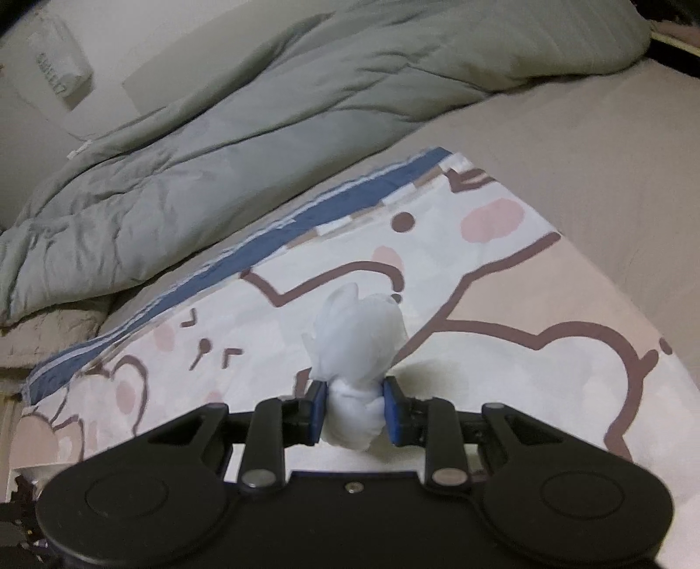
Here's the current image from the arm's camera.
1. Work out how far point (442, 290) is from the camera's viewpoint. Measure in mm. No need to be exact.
264 mm
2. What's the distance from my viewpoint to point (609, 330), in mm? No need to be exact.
174 mm
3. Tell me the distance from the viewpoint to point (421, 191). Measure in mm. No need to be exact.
333 mm
